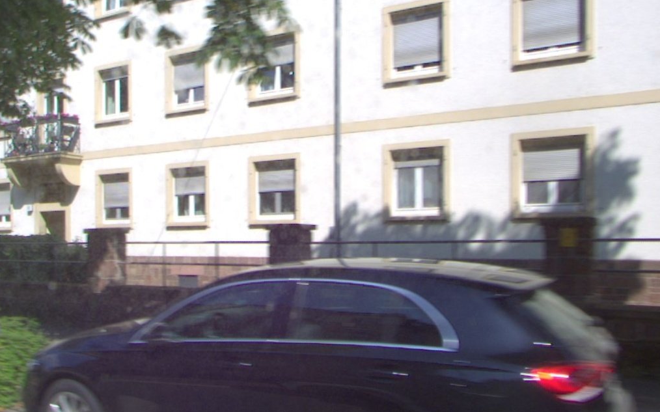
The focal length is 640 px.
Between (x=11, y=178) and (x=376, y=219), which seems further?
(x=11, y=178)

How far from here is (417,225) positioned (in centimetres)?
1447

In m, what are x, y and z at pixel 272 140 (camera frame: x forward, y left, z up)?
(16.10, 1.48, 1.57)

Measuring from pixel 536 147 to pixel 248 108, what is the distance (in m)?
6.94

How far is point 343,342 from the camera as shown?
4.35 metres

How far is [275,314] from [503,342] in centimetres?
134

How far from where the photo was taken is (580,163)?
13.3 metres

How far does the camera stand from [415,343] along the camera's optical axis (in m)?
4.89

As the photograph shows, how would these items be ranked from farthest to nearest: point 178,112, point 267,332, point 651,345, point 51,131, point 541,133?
point 51,131
point 178,112
point 541,133
point 651,345
point 267,332

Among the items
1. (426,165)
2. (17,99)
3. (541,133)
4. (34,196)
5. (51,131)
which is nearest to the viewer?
(17,99)

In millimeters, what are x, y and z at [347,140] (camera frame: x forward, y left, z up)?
(15261, -371, 1450)

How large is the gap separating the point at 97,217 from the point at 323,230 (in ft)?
24.7

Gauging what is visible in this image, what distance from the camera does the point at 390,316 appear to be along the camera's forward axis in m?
3.57

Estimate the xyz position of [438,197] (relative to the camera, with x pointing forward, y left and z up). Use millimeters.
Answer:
(14522, -2338, 168)

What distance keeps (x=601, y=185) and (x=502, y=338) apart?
10.7 meters

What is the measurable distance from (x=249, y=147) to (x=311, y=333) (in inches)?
505

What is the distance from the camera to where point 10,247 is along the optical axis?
549 inches

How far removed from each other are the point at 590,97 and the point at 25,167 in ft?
52.8

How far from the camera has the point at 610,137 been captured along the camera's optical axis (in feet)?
42.6

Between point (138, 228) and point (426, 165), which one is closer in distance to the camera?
point (426, 165)

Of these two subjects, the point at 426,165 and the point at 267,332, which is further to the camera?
the point at 426,165

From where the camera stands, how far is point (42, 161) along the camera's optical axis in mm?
19256

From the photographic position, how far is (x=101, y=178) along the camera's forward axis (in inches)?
733
